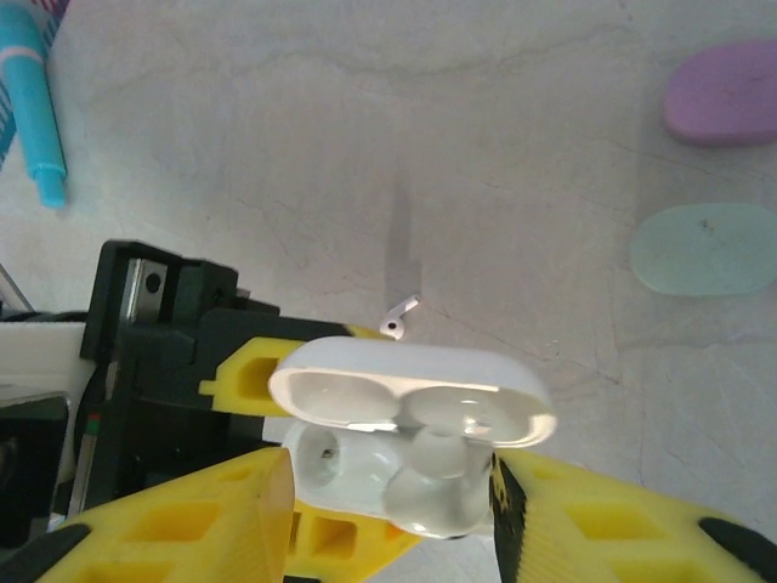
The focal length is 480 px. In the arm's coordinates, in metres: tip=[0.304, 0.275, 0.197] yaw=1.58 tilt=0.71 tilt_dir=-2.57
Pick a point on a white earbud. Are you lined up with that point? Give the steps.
White earbud: pixel (436, 480)
Where the gripper would land, going straight down: (418, 457)
Gap right in the image ≈ 0.004 m
Gap up in the image ≈ -0.004 m
Image right, in the arm's axes = (cos(yaw), sin(yaw)) = (cos(1.58), sin(1.58)) = (-0.009, 1.000)
Image up, in the arm's axes = (-sin(yaw), cos(yaw)) = (-1.000, -0.009)
Move = gap right × image right + gap up × image up = 0.004 × (-0.009, 1.000) + (-0.004) × (-1.000, -0.009) = (0.004, 0.004) m
Target = tip + move = (0.304, 0.275) + (0.004, 0.004) = (0.308, 0.279) m
Length of the move = √(0.004² + 0.004²) = 0.006 m
Lined up (within 0.02 m)? 0.006 < 0.02, so yes
